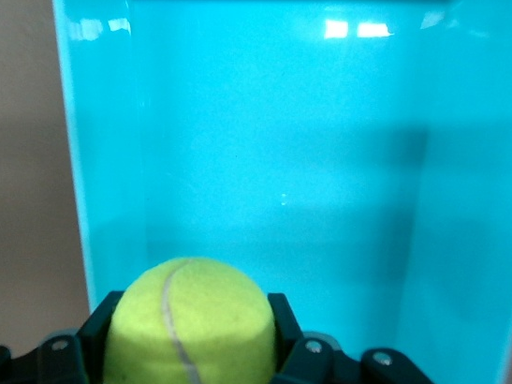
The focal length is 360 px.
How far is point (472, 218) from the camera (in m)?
0.23
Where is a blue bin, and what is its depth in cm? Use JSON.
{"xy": [299, 119], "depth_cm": 29.2}
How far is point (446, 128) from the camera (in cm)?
25.9
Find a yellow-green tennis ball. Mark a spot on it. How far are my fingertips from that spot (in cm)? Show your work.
Where the fingertips would meet: pixel (199, 309), depth ≈ 16.4 cm
Yellow-green tennis ball: pixel (190, 337), depth ≈ 11.0 cm
Forward = object depth - fingertip depth = 11.0 - 16.4 = -5.4 cm
Right of the fingertips ≈ 0.1 cm
Down from the fingertips ≈ -1.1 cm
Total distance = √(forward² + right² + down²) = √((-5.4)² + 0.1² + (-1.1)²) = 5.5 cm
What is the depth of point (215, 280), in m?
0.13
